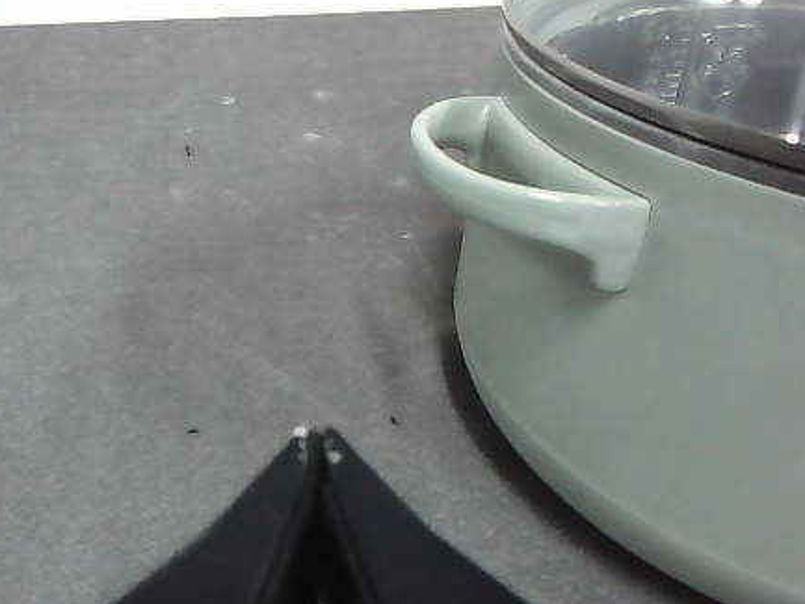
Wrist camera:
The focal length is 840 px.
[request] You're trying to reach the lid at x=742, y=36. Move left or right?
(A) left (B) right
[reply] (B) right
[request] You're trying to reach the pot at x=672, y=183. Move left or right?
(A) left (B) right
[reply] (B) right
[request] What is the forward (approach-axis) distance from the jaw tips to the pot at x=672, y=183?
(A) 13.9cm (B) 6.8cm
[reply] (B) 6.8cm
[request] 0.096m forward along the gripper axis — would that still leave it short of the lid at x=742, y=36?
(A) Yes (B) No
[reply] (A) Yes
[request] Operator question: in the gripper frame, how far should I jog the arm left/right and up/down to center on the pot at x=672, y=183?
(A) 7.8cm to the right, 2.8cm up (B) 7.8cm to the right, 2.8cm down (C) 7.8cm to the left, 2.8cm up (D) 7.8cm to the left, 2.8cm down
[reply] (A) 7.8cm to the right, 2.8cm up
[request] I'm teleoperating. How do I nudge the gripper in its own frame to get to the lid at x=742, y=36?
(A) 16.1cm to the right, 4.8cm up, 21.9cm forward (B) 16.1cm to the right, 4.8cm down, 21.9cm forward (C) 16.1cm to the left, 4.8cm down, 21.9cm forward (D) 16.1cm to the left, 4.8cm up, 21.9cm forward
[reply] (A) 16.1cm to the right, 4.8cm up, 21.9cm forward
